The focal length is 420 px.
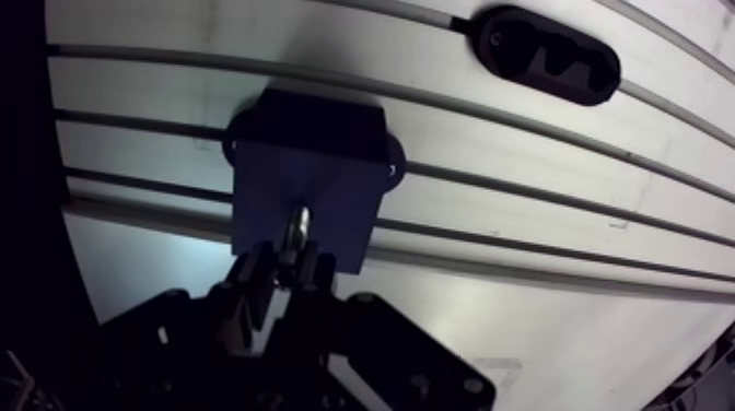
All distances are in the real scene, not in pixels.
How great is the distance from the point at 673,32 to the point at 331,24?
0.778 feet

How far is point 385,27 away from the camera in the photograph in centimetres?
22.2

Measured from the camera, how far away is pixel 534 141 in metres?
0.27

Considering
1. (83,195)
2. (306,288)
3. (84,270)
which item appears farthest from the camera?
(84,270)

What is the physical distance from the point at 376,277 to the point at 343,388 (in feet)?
0.78

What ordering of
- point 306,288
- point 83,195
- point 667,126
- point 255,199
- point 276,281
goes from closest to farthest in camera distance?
point 306,288, point 276,281, point 255,199, point 667,126, point 83,195

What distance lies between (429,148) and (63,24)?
263 mm

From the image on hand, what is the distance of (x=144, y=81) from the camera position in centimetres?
23.4

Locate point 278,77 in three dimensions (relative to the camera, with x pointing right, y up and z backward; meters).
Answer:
(-0.051, 0.084, -0.239)

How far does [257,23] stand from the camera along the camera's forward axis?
217mm

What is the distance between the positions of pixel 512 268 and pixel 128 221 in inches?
12.40

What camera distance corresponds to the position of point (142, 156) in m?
0.27

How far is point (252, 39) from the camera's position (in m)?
0.22

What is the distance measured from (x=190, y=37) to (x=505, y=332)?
14.17 inches

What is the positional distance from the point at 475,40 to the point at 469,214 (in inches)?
5.11

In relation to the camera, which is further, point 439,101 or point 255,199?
point 439,101

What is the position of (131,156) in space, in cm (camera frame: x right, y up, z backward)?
(-16.6, 4.3, -26.7)

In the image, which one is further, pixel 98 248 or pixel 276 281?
pixel 98 248

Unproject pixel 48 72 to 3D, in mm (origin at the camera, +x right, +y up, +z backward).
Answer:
(-222, 102, -221)

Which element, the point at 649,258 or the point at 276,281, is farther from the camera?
the point at 649,258

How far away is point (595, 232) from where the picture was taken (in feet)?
1.04

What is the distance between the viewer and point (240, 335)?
0.410 ft

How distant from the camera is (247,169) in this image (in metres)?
0.20
